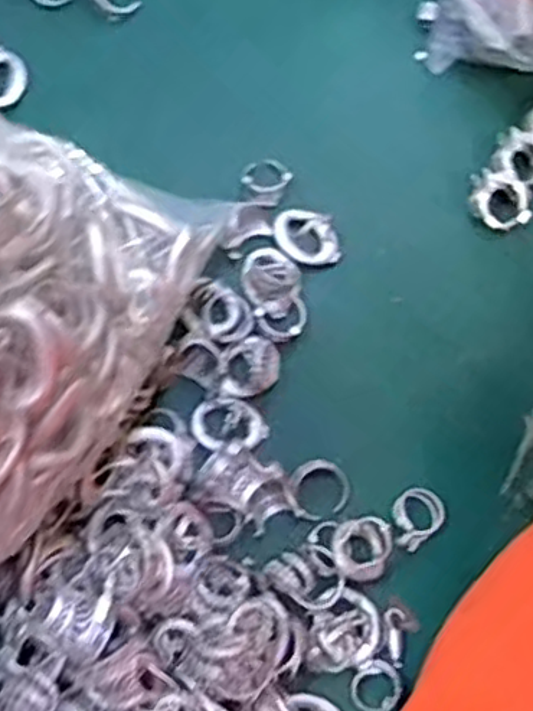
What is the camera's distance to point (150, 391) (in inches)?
15.64

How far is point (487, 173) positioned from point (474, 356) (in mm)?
98

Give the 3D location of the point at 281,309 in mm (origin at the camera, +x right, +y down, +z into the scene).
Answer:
(7, -23, 430)

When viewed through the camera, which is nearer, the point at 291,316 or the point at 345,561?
the point at 345,561

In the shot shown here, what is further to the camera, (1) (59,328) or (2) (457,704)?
(2) (457,704)

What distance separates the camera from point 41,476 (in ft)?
0.872

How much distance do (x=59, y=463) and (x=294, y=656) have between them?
16.1cm

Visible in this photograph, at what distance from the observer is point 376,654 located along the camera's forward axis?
38.4 cm

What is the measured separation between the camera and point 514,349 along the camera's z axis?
17.18 inches

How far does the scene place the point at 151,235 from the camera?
0.328 m

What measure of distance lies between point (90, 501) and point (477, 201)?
25.3 cm

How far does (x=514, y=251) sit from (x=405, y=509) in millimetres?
152

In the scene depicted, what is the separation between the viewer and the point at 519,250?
1.491 ft

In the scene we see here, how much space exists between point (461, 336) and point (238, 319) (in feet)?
0.377

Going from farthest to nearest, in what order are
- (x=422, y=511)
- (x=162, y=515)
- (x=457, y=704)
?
(x=422, y=511) > (x=162, y=515) > (x=457, y=704)

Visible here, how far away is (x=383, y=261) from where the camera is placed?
447 millimetres

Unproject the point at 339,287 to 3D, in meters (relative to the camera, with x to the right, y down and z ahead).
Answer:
(0.038, -0.035, 0.441)

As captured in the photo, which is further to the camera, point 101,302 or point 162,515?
point 162,515

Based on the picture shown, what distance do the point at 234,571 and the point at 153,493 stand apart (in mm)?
51

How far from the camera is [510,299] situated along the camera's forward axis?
1.461 ft

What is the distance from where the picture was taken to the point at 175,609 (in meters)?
0.353

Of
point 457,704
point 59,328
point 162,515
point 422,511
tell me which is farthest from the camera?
point 422,511

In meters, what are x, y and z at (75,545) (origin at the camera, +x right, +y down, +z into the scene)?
(-0.081, 0.081, 0.351)
